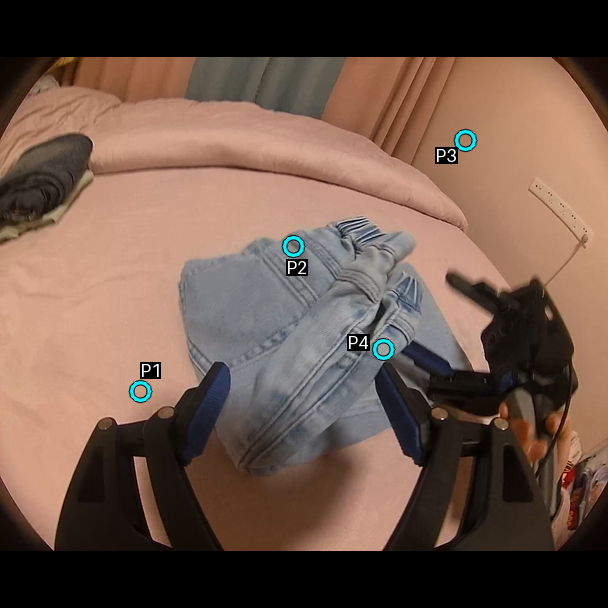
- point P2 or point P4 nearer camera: Point P4
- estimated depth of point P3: 902 mm
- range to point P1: 127 mm
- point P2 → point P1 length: 174 mm
